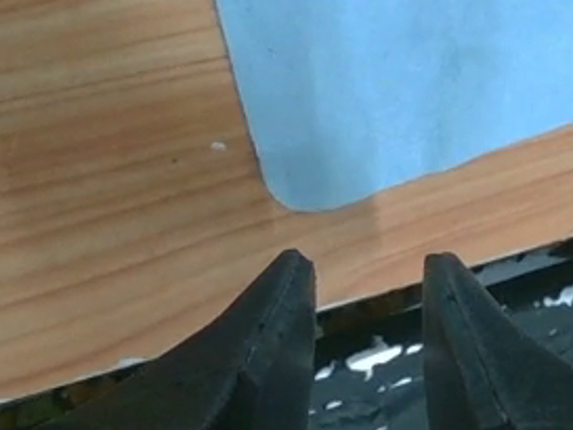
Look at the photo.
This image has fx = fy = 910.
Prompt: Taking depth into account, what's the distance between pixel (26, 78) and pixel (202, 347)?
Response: roughly 5.4 cm

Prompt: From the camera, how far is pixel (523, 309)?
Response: roughly 18.7 cm

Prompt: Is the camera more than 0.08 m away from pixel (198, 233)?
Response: yes

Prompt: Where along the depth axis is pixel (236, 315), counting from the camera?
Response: roughly 11.5 cm

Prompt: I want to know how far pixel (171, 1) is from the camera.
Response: roughly 13.4 cm

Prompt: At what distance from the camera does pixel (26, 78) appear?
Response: roughly 13.4 cm

